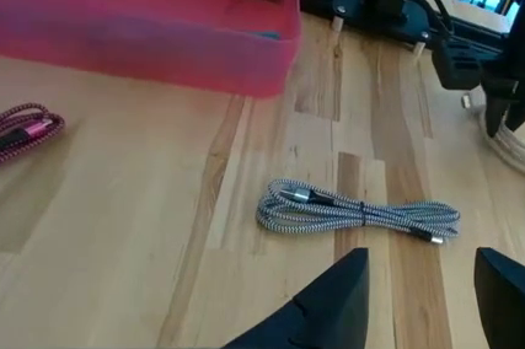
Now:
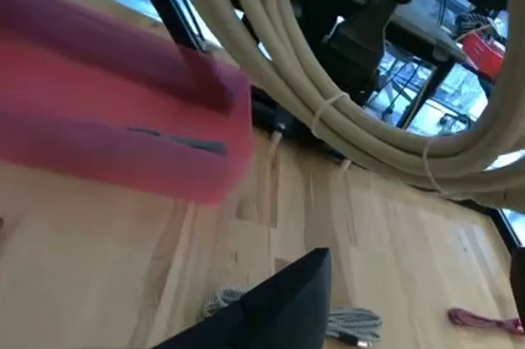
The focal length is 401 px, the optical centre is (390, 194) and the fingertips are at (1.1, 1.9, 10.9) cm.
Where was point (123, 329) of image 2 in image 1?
[182, 229]
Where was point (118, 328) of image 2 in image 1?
[177, 228]
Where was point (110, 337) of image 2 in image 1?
[169, 234]
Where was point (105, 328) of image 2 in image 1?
[165, 226]
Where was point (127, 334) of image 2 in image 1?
[186, 233]
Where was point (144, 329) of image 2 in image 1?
[202, 228]
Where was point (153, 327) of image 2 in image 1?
[211, 225]
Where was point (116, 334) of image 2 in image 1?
[175, 232]
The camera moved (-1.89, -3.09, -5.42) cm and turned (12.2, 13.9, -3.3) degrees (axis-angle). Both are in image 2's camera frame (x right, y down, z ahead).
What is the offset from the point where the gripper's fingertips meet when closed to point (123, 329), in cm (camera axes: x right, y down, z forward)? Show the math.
In image 1: (182, 229)
Lens distortion: small
With the camera's turn undone = (182, 229) rotated by (-12.2, -13.9, 3.3) degrees = (18, 315)
Shift in x = 18 - 123 = -105 px
Pixels from centre = 18 - 390 = -372 px
Depth = (focal length * move right - pixels from centre * move ahead) / shift = (401 * (-1.89) - (-372) * (-5.42)) / (-105) = (-757.89 - 2016.24) / (-105) = -2774.13 / (-105) = 26.4 cm
Right of the camera ~ -17.8 cm
Down from the camera ~ 9.1 cm
From the fingertips = (right, down, depth) - fingertips = (-17.8, 9.1, 26.4) - (1.1, 1.9, 10.9) = (-18.9, 7.2, 15.5) cm
If I closed now, would that point be between the fingertips? no
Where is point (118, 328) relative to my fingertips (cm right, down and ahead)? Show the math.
In image 1: (177, 228)
Lens distortion: small
With the camera's turn undone = (177, 228) rotated by (-12.2, -13.9, 3.3) degrees = (11, 314)
Shift in x = 11 - 118 = -107 px
Pixels from centre = 11 - 390 = -379 px
Depth = (focal length * move right - pixels from centre * move ahead) / shift = (401 * (-1.89) - (-379) * (-5.42)) / (-107) = (-757.89 - 2054.18) / (-107) = -2812.07 / (-107) = 26.3 cm
Right of the camera ~ -18.1 cm
Down from the camera ~ 8.9 cm
From the fingertips = (right, down, depth) - fingertips = (-18.1, 8.9, 26.3) - (1.1, 1.9, 10.9) = (-19.2, 7.0, 15.4) cm
If I closed now, would that point be between the fingertips? no
